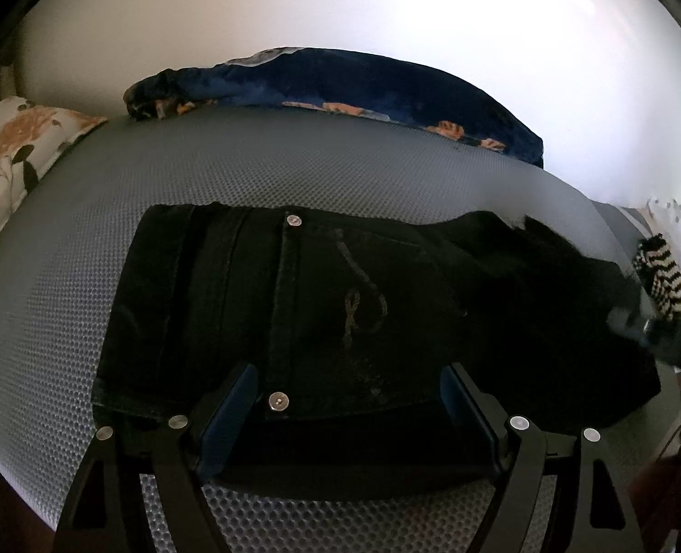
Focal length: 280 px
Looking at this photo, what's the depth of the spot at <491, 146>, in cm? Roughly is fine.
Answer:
About 43cm from the camera.
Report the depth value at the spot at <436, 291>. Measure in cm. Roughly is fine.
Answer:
Somewhere near 18cm.
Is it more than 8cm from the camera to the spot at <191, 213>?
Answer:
Yep.
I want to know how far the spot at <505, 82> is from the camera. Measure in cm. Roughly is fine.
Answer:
Depth: 39cm.
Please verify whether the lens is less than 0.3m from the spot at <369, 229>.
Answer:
Yep.
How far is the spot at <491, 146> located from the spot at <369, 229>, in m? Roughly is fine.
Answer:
Estimated: 0.40m.
